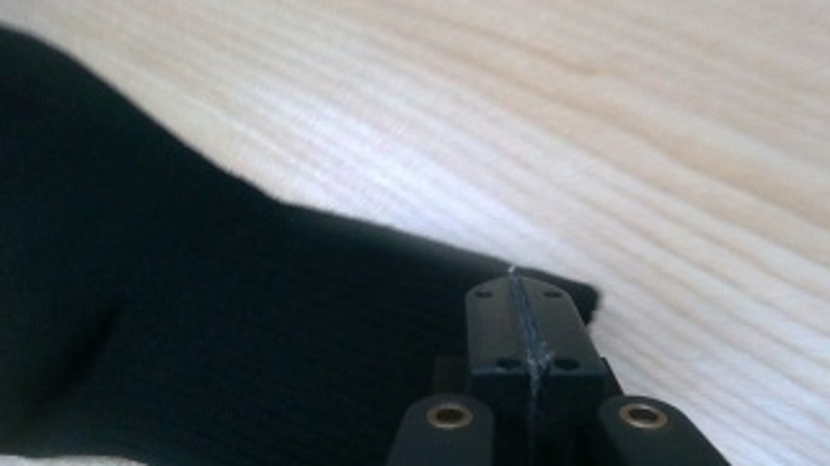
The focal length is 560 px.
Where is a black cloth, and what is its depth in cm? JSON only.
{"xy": [192, 327], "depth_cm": 12.6}
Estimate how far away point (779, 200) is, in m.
0.155
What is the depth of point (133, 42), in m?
0.191
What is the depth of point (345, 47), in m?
0.187
